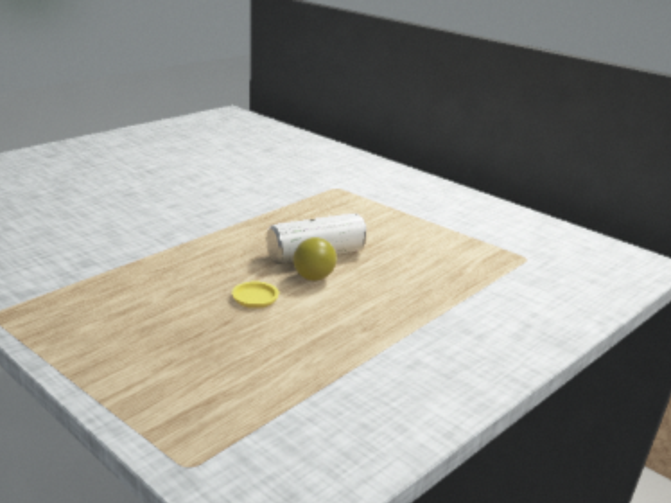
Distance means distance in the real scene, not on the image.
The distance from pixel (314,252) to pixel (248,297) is 10.2 cm.
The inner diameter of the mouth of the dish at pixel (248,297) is 5.0 cm.
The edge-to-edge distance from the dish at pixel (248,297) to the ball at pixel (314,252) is 4.1 cm.
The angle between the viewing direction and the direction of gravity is 64 degrees.
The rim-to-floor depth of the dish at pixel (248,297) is 0.7 cm.
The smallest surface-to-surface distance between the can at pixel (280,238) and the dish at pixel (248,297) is 5.7 cm.
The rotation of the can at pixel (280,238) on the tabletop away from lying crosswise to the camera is 27 degrees.
